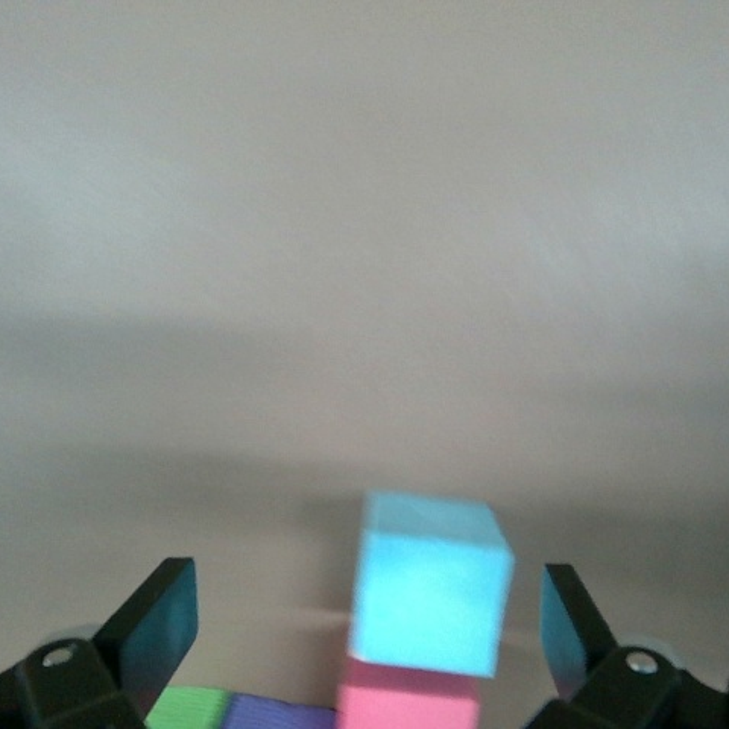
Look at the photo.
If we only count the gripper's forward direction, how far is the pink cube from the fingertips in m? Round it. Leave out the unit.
0.08
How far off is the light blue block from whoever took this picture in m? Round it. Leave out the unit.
0.25
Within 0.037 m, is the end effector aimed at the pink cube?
no
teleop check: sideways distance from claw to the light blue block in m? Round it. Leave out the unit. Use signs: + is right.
0.02
